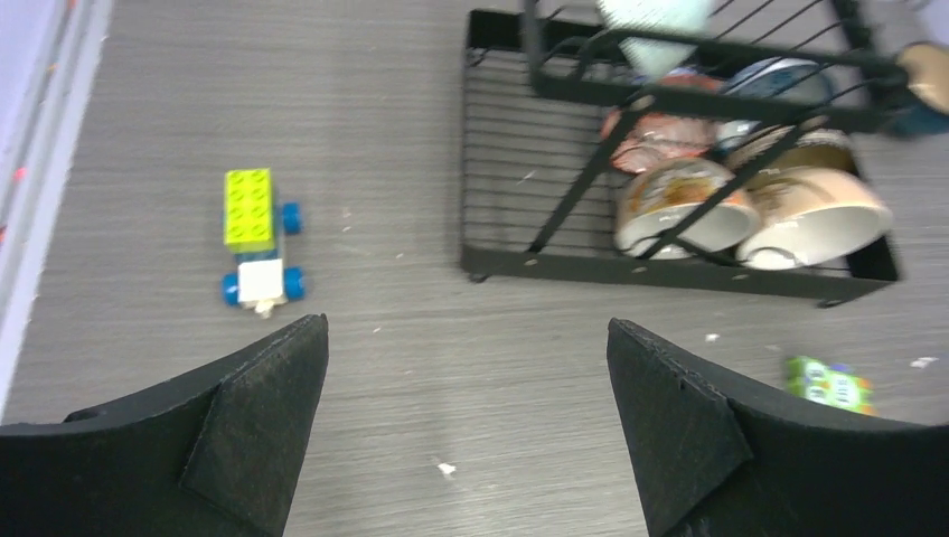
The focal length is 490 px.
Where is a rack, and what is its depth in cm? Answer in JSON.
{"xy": [548, 77], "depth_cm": 23.2}
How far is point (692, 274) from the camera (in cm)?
42.5
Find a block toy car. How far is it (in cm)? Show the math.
Position in the image: (265, 284)
Opposite edges: (263, 169), (263, 317)
Size in the image = 317 - 169 = 148 px
True size: about 11.7 cm
Distance from the camera = focal length * true size / size in the image = 490 * 11.7 / 148 = 38.7 cm
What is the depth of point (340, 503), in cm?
36.0
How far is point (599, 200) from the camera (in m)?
0.50
